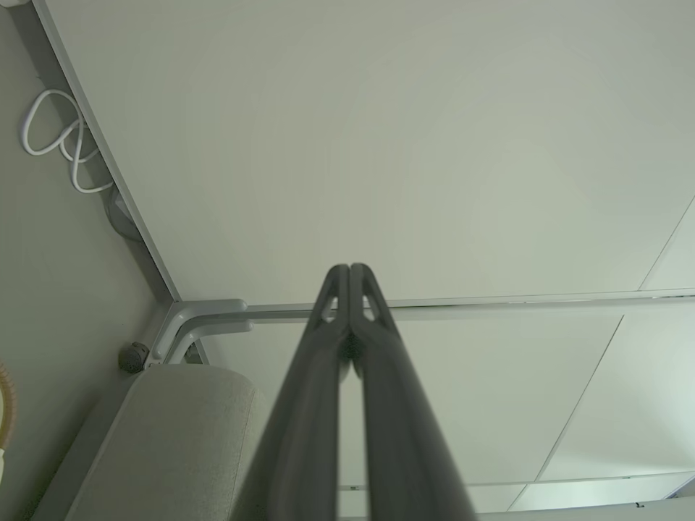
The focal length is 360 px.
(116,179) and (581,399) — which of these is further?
(581,399)

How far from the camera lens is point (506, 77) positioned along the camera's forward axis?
56.0 centimetres

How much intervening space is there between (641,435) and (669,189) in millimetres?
1040

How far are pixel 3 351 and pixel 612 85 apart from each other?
1.050 metres

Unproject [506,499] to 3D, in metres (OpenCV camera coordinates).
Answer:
(0.693, 1.042, 1.515)

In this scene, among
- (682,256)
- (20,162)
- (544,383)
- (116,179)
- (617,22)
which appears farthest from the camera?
(544,383)

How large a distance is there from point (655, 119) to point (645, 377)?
81.6 centimetres

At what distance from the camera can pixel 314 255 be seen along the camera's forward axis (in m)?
0.789

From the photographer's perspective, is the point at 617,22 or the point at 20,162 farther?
the point at 20,162

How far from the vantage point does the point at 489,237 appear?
0.751 m

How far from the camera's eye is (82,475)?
617 mm

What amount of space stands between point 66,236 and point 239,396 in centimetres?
43.4

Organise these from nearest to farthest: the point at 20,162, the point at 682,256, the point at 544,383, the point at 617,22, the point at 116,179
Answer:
the point at 617,22, the point at 20,162, the point at 116,179, the point at 682,256, the point at 544,383

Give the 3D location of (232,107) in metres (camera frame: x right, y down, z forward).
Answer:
(-0.194, -0.263, 0.602)

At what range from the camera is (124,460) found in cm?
57.9

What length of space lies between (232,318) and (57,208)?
1.438 feet

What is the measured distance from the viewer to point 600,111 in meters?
0.586

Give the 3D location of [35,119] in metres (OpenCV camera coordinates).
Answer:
(-0.529, -0.240, 0.590)

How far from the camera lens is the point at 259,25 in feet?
1.728

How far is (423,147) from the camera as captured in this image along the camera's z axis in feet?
2.088

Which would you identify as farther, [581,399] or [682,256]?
[581,399]

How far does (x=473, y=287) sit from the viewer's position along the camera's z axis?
83.8 centimetres

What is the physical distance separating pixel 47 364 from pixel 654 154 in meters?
1.143
